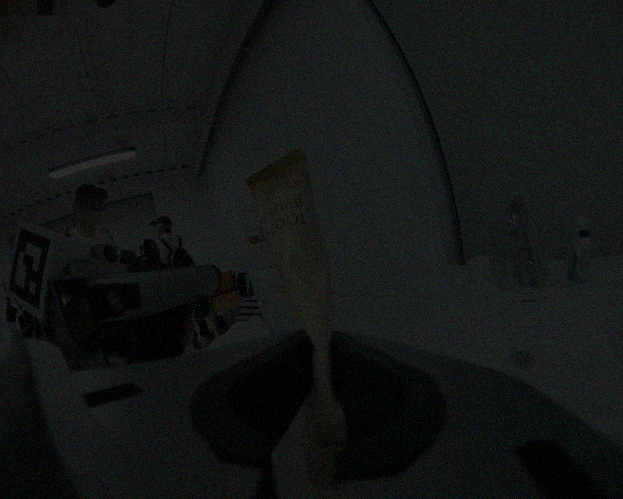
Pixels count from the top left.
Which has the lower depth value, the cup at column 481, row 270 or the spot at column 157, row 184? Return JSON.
{"estimate": "cup at column 481, row 270"}
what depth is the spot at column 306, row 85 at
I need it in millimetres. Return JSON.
{"estimate_mm": 858}
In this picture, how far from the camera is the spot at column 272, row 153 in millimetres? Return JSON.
{"estimate_mm": 1301}
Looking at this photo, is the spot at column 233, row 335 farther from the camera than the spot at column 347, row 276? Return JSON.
{"estimate": true}
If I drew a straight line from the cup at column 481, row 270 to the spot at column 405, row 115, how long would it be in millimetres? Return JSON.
{"estimate_mm": 583}
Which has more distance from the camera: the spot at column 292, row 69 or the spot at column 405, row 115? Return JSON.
{"estimate": "spot at column 292, row 69"}
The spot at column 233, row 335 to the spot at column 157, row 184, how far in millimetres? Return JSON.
{"estimate_mm": 3283}
